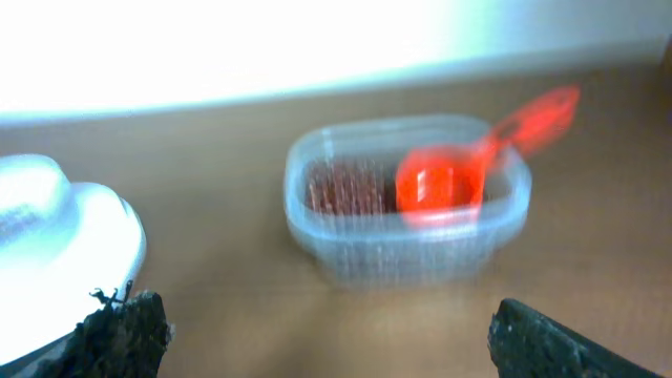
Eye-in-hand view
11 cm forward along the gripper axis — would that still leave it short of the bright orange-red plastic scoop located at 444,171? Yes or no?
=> Yes
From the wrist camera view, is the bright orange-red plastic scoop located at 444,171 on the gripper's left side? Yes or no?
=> No
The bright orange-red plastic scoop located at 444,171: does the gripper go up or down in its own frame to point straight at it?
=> Down
